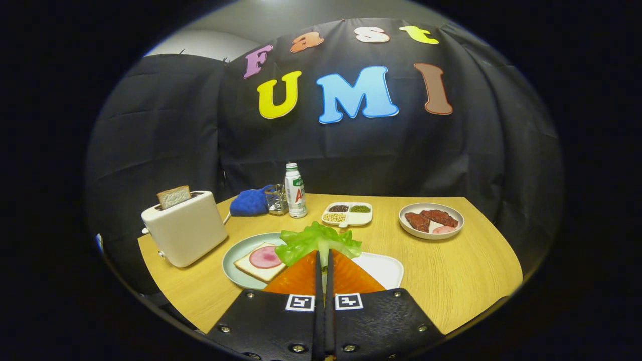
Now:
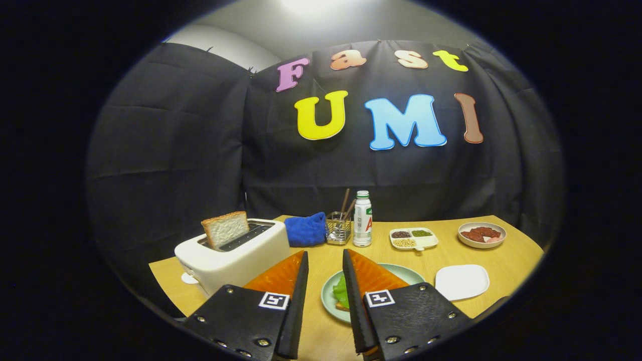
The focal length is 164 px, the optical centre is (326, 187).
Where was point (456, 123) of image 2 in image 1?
[415, 93]
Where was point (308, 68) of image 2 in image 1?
[271, 53]
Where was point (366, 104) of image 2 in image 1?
[318, 81]
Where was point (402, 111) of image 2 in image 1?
[352, 84]
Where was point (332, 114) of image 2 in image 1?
[287, 93]
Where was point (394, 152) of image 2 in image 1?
[343, 124]
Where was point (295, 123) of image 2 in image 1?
[257, 105]
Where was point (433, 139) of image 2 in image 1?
[382, 109]
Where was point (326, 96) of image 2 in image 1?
[283, 78]
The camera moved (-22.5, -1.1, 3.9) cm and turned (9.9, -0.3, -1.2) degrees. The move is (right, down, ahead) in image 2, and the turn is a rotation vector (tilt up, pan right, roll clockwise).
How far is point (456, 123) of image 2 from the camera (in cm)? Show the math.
Same point in image 1: (415, 93)
Lens distortion: too large to triangulate
Estimated depth: about 52.7 cm
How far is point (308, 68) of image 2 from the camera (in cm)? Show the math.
Same point in image 1: (271, 53)
Lens distortion: too large to triangulate
Estimated depth: about 82.3 cm
